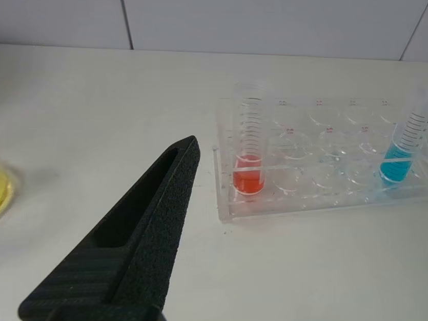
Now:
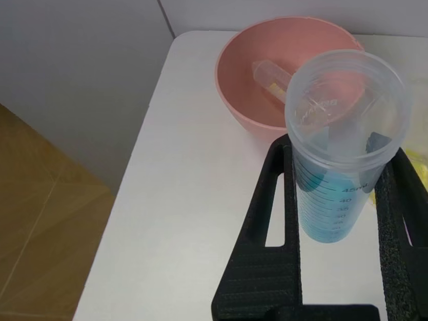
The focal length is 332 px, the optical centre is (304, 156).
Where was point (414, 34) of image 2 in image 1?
[66, 44]
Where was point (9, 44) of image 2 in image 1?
out of view
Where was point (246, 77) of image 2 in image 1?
out of view
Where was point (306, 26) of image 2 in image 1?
out of view
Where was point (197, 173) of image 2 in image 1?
out of view
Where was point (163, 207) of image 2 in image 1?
out of view
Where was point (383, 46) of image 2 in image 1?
[20, 56]
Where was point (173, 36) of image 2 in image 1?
out of view
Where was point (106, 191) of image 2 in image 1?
out of view
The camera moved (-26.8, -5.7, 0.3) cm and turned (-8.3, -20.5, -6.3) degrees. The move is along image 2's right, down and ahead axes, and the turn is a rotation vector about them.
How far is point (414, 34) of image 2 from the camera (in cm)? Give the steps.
Same point in image 1: (66, 44)
Lens distortion: small
Corrected for the turn = (66, 44) rotated by (8.3, 20.5, 6.3) degrees = (220, -7)
Parallax in x = 220 - 414 = -194 px
Pixels from centre = 220 - 304 = -84 px
Depth = (focal length × move right - pixels from centre × move ahead) / parallax = (332 × (-26.8) - (-84) × 0.3) / (-194) = (-8897.6 - (-25.2)) / (-194) = -8872.4 / (-194) = 45.7 cm
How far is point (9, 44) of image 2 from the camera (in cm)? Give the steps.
Same point in image 1: out of view, so can't triangulate
Depth by eye ≈ 49.0 cm
